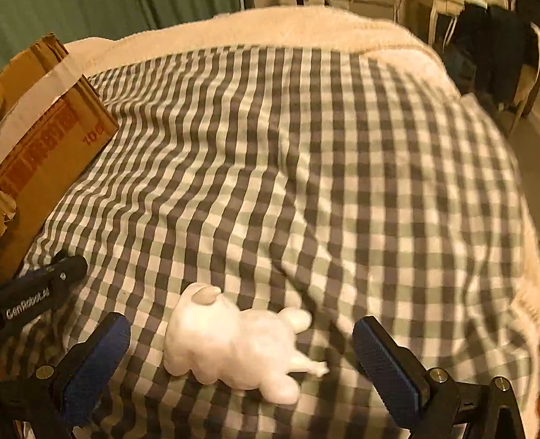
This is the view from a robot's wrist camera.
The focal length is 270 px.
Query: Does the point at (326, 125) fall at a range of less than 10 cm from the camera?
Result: No.
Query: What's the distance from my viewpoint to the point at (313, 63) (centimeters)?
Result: Approx. 22.8 cm.
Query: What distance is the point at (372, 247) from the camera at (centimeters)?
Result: Approx. 16.1 cm.
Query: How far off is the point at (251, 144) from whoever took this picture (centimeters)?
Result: Approx. 21.4 cm.
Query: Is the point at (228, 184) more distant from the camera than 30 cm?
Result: No.
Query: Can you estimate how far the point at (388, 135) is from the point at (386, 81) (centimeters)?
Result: Approx. 6.5 cm.
